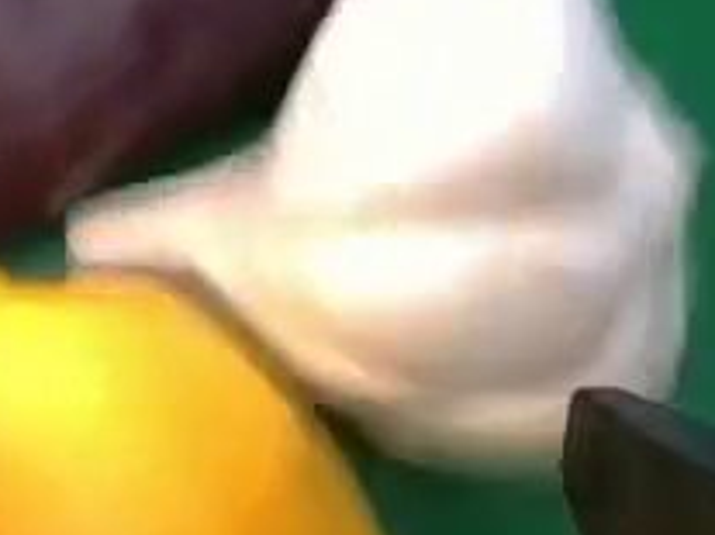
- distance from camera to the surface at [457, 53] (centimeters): 11
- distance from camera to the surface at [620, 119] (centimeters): 12
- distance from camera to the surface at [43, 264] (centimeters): 15
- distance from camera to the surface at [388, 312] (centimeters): 11
